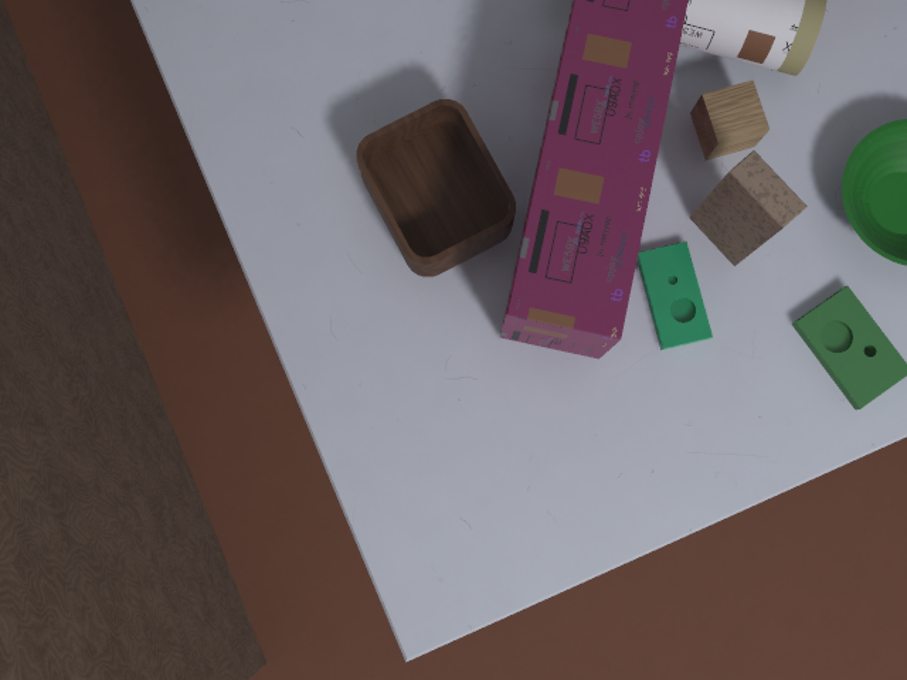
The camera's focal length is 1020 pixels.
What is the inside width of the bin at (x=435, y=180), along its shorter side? 3 in
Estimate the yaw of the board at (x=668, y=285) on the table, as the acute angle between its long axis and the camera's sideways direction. 77°
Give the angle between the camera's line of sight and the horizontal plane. 82°
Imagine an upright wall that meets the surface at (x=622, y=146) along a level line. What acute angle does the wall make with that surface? 90°
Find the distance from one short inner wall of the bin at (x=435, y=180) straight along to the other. 4 in
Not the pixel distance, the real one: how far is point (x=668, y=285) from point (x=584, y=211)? 5 in
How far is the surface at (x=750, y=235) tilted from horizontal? 90°
